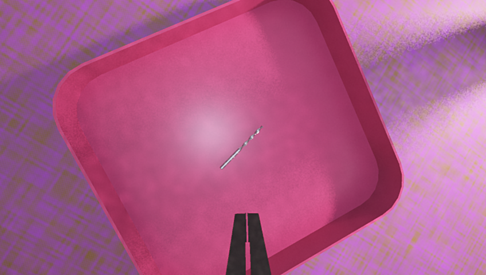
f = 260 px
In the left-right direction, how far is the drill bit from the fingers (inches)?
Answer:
0.2in left.
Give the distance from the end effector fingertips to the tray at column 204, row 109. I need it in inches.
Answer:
5.1in.
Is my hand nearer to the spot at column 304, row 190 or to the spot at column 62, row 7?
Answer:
The spot at column 304, row 190.
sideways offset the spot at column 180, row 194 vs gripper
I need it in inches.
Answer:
2.6in left.
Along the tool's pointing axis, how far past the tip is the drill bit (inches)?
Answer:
4.1in.
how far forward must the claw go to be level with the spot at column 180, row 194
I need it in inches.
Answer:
3.4in.
